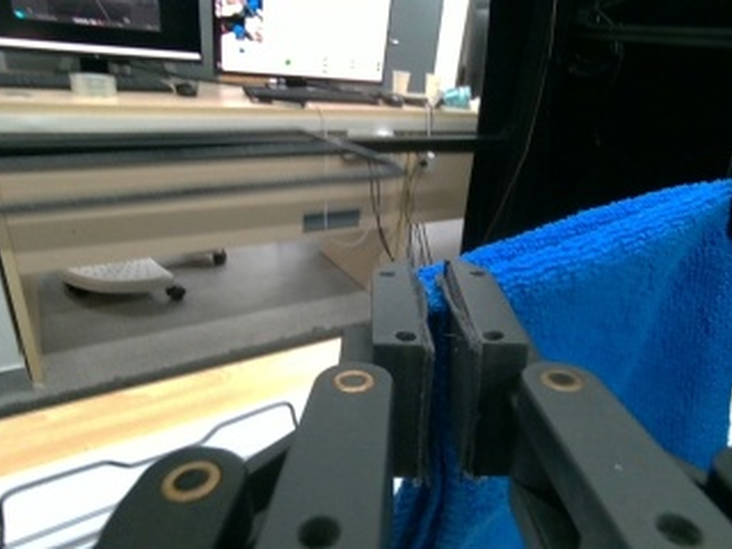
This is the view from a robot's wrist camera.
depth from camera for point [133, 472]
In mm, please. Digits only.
387
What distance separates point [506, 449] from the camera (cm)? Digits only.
8.0
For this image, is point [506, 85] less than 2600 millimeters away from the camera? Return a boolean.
True
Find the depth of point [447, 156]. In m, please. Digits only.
1.747
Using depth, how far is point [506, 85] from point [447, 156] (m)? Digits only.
0.363
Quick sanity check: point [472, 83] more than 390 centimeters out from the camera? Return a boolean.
False
